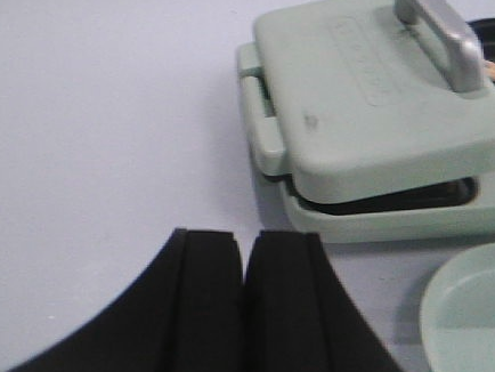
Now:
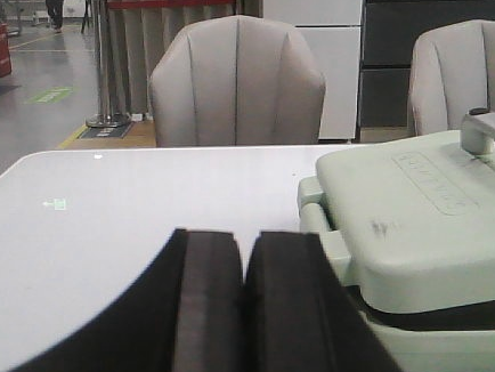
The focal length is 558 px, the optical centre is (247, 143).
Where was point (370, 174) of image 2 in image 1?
[305, 47]
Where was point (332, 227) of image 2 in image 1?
[269, 110]
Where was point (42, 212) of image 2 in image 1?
out of view
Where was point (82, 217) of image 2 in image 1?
[20, 77]
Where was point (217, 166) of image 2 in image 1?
[153, 2]
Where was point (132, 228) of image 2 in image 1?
[74, 89]
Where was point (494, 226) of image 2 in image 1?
[413, 120]
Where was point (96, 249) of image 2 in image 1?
[41, 116]
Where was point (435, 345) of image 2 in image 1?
[354, 224]
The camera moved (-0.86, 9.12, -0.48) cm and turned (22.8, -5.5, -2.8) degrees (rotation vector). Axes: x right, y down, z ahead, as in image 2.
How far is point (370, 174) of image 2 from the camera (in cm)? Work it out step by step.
Same point in image 1: (305, 47)
Lens distortion: small
Corrected for the turn = (305, 47) rotated by (-22.8, 5.5, 2.8) degrees = (361, 277)
Disparity in y = 277 − 174 = 103 px
Pixels from centre = 277 − 143 = 134 px
Depth = (focal length × move down − pixels from centre × move ahead) / disparity = (558 × 9.12 − 134 × (-0.48)) / 103 = (5088.96 − (-64.32)) / 103 = 5153.28 / 103 = 50.0 cm
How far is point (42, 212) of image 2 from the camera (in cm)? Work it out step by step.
Same point in image 1: out of view, so can't triangulate
Depth ≈ 69.0 cm
